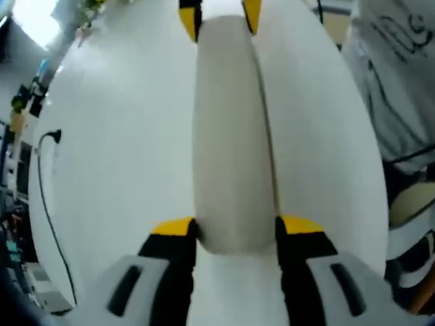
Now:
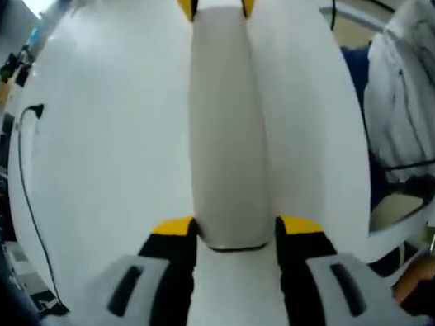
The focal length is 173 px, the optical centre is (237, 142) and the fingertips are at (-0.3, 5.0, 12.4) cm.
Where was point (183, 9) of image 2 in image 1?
[187, 29]
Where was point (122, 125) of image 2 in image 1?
[134, 141]
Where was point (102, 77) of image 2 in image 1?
[113, 100]
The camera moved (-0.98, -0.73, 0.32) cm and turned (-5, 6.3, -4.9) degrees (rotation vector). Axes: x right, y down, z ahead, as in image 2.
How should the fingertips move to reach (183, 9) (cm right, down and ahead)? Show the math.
Same point in image 1: (187, 29)
Lens distortion: too large to triangulate
Depth ~ 14.2 cm
Right of the camera ~ -6.0 cm
Down from the camera ~ -14.8 cm
Offset = (right, down, depth) - fingertips = (-6.0, -14.8, 14.2) - (-0.3, 5.0, 12.4) = (-5.7, -19.8, 1.8) cm
Between the fingers? no
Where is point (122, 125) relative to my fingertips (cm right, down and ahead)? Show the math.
Same point in image 1: (134, 141)
Lens distortion: too large to triangulate
Depth ~ 16.3 cm
Right of the camera ~ -13.0 cm
Down from the camera ~ -2.0 cm
Offset = (right, down, depth) - fingertips = (-13.0, -2.0, 16.3) - (-0.3, 5.0, 12.4) = (-12.7, -7.0, 3.9) cm
Between the fingers? no
